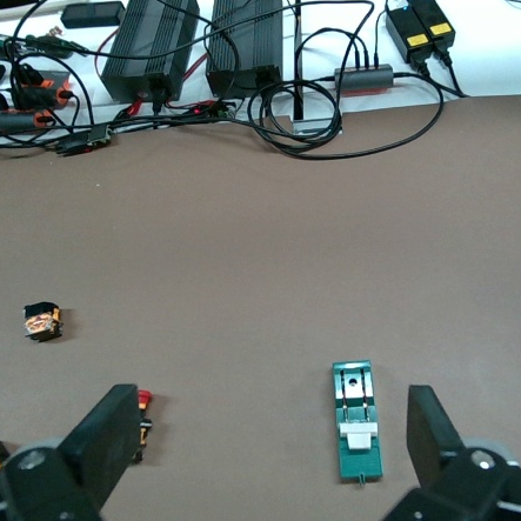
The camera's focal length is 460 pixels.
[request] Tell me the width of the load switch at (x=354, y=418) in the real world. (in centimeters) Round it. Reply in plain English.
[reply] To grasp the load switch at (x=354, y=418), the gripper must open about 4 centimeters.
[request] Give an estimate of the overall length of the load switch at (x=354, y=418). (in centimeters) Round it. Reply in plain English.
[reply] Judging from the image, the load switch at (x=354, y=418) is about 12 centimeters long.
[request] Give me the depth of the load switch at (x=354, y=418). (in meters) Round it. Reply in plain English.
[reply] In camera coordinates, the load switch at (x=354, y=418) has a depth of 0.47 meters.
